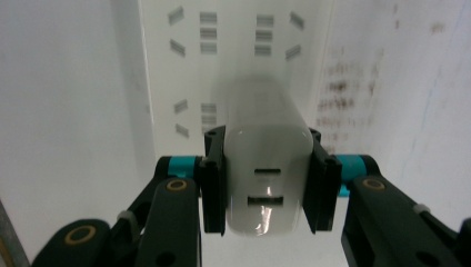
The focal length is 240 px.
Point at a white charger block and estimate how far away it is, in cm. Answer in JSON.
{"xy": [269, 137], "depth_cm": 7.9}
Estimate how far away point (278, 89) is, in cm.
11.4
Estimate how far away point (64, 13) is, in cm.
13.0
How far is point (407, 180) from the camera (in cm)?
17.8
